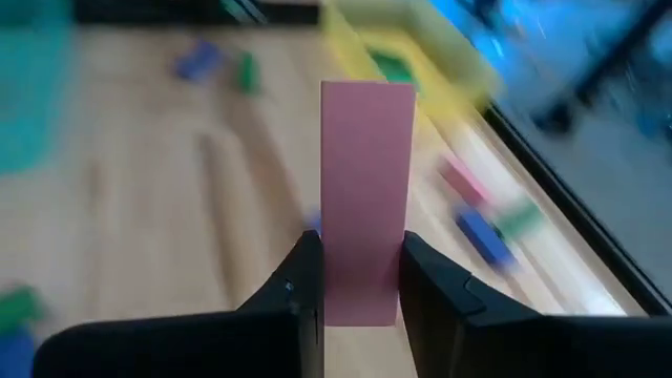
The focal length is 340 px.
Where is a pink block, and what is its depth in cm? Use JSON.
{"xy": [368, 108], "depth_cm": 8.3}
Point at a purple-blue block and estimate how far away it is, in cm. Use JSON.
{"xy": [488, 245], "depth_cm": 35.2}
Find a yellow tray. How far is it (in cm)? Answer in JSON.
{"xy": [400, 27], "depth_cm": 63.4}
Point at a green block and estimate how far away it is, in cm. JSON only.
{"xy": [19, 302], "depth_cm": 22.1}
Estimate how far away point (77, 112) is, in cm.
36.1
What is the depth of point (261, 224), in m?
0.33
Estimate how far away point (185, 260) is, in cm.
28.9
